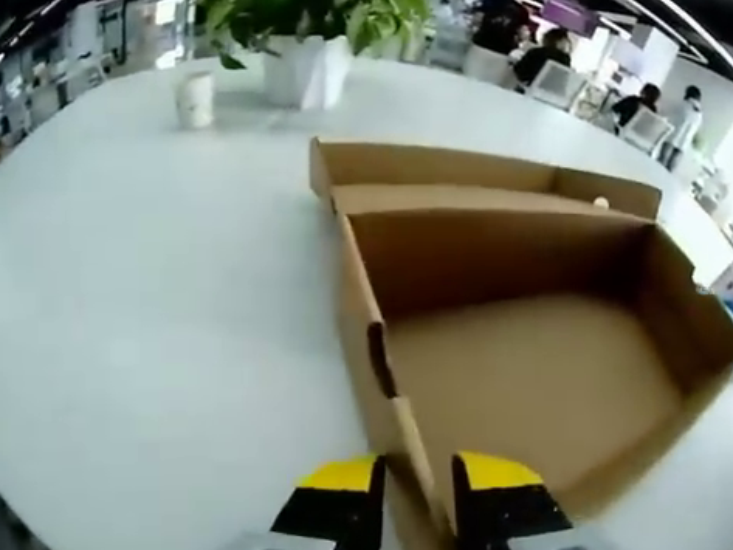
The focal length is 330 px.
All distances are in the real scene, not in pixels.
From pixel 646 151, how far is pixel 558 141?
9.050 feet

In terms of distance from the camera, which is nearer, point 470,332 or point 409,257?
point 409,257

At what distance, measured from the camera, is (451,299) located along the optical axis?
8.54 inches

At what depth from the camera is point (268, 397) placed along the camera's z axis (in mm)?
177

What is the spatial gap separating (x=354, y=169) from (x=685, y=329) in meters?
0.336

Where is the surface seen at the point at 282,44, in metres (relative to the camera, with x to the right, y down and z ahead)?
(-0.134, -0.329, 0.374)

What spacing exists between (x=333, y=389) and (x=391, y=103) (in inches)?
20.72

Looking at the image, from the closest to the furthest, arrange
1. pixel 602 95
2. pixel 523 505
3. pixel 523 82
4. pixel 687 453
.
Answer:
pixel 523 505
pixel 687 453
pixel 523 82
pixel 602 95

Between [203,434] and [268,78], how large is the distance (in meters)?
0.507

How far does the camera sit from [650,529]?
109 millimetres

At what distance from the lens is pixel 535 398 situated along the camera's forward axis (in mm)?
174

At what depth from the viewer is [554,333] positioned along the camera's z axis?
0.214 m

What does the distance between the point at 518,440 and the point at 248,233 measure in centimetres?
25.5

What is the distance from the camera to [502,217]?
7.01 inches

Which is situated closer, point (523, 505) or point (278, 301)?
point (523, 505)

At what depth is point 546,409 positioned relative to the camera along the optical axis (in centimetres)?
16.8

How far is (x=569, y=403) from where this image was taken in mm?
171

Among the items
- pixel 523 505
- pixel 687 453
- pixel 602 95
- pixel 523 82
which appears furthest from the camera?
pixel 602 95

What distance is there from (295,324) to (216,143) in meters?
0.318

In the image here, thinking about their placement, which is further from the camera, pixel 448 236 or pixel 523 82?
pixel 523 82

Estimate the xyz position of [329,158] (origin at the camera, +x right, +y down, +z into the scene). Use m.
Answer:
(-0.034, -0.099, 0.268)

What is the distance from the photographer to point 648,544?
0.100 meters

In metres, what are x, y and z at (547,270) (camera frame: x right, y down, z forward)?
(0.136, -0.006, 0.222)
